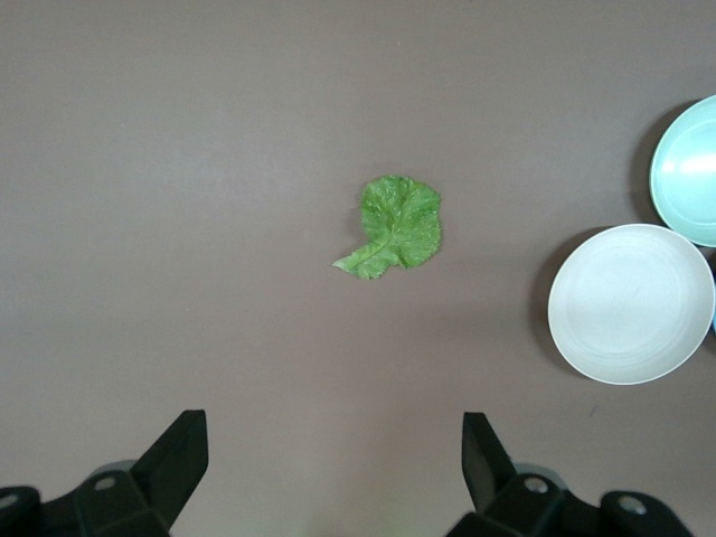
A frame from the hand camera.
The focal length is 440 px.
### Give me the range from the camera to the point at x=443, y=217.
60.5 centimetres

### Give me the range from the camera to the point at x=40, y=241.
62.5 centimetres

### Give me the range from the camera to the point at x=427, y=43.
57.0 centimetres

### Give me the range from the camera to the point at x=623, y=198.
59.2 centimetres

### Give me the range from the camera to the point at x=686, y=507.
65.9 centimetres

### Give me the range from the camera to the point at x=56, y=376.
65.7 centimetres

